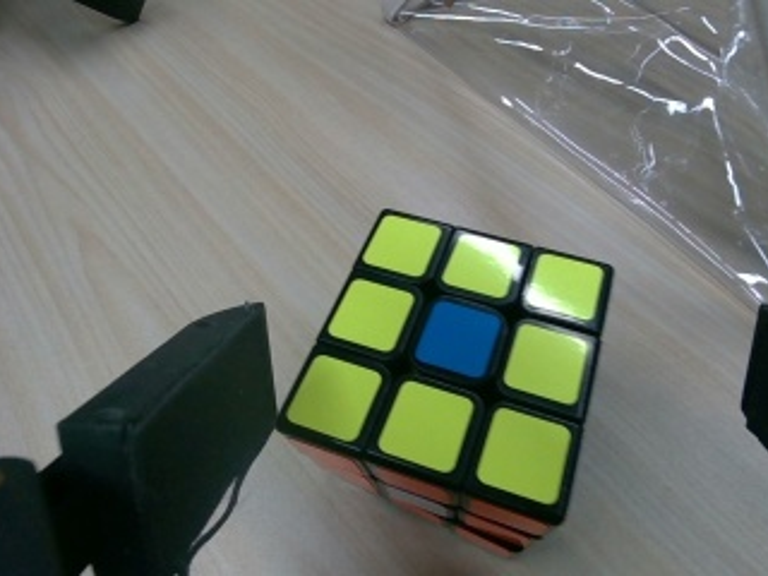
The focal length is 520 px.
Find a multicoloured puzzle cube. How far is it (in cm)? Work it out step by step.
Position in the image: (440, 399)
Edges: (316, 349), (583, 416)
Apparent span = √((583 − 316)² + (416 − 349)²) = 275 px
True span ≈ 5.4 cm
Distance from the camera = focal length × true span / apparent span = 520 × 5.4 / 275 = 10.2 cm
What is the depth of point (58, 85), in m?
0.237
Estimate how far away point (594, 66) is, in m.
0.241
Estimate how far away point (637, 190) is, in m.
0.201
